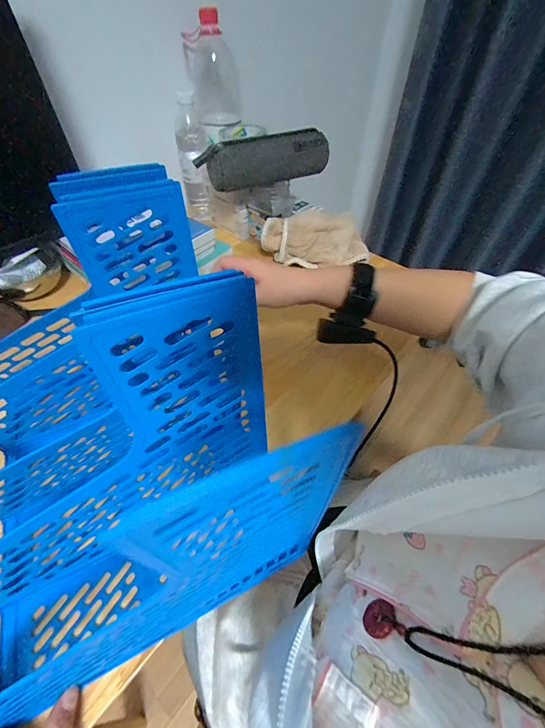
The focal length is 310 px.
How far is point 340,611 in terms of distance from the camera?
21.8 centimetres

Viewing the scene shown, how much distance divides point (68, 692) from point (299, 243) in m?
0.606

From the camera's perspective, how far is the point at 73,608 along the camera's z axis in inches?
10.95

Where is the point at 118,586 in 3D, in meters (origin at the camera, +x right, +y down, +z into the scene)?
(-0.141, 0.203, 0.288)

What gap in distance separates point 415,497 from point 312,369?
0.287 meters

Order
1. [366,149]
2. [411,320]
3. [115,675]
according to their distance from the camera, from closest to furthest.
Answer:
1. [115,675]
2. [411,320]
3. [366,149]

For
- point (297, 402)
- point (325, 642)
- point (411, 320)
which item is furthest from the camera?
point (297, 402)

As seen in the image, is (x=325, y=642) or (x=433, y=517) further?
(x=325, y=642)

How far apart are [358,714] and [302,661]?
0.134 feet

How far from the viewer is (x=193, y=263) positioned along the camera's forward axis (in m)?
0.296

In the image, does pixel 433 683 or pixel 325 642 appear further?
pixel 325 642

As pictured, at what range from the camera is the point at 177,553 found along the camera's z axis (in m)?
0.305

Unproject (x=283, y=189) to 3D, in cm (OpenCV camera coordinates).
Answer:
(2.0, -31.9, 57.7)

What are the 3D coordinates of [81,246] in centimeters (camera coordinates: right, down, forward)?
(-15.1, -9.2, 24.8)

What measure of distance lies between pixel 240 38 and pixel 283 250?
0.923 m

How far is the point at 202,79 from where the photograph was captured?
594mm

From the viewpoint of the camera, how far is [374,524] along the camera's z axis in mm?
195

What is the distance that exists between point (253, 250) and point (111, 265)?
0.406m

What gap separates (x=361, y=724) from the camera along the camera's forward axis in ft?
0.515

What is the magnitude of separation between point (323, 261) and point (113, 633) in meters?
0.571

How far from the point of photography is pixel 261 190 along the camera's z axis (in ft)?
1.829

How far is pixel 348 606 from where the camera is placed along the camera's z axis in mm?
215

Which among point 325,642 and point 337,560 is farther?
point 337,560
